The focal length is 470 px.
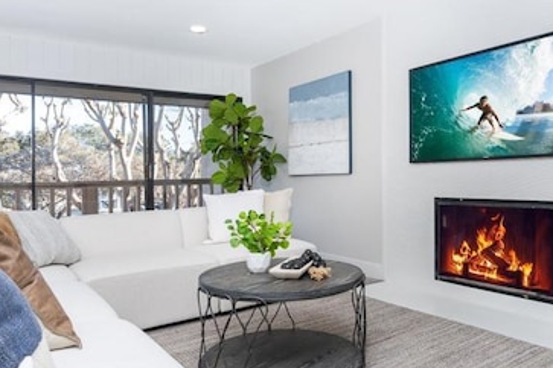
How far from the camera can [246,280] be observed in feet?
7.45

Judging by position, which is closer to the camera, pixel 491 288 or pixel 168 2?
pixel 491 288

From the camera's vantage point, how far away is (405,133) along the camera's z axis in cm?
366

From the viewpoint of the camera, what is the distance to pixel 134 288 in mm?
2954

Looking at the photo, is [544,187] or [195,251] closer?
[544,187]

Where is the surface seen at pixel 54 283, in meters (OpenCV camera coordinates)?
(-1.15, 0.52, 2.52)

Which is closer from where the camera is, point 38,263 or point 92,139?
point 38,263

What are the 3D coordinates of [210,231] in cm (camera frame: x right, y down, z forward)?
(-52, 38, 381)

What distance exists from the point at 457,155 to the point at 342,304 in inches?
53.0

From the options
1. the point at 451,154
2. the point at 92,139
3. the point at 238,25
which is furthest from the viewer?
the point at 92,139

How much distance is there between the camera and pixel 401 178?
3.70m

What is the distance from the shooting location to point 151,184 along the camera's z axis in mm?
5457

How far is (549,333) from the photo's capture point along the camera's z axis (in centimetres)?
263

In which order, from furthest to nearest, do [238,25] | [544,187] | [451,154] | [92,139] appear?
[92,139] → [238,25] → [451,154] → [544,187]

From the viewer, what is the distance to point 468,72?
3124mm

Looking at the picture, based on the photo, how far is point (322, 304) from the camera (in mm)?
3435

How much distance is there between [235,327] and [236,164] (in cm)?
258

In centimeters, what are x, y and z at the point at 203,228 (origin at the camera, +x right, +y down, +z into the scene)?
(-59, 36, 389)

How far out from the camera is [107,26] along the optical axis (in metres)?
4.33

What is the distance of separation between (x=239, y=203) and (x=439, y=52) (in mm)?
1923

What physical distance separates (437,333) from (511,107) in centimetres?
148

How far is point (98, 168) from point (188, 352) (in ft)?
10.2

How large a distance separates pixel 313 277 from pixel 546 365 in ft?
4.04
